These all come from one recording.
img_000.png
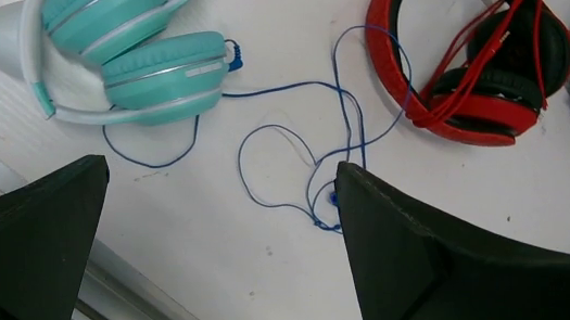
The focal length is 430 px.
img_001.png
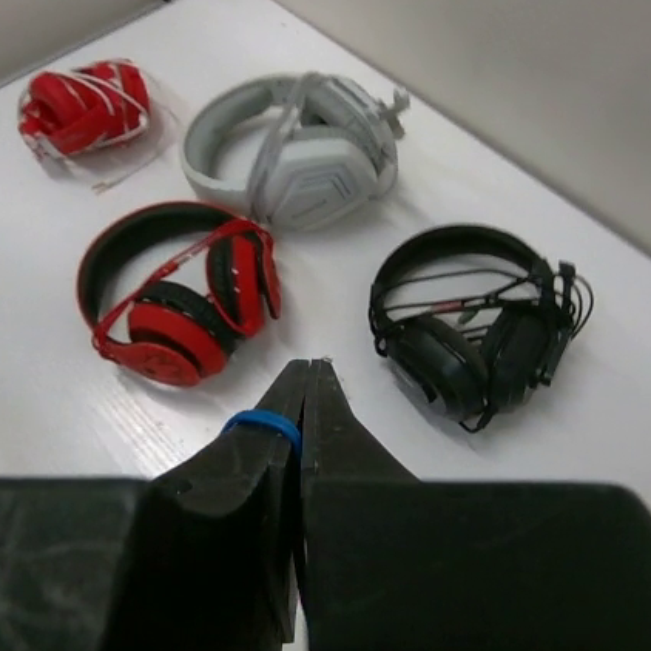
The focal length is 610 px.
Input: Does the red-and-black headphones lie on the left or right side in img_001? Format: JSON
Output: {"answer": "left"}
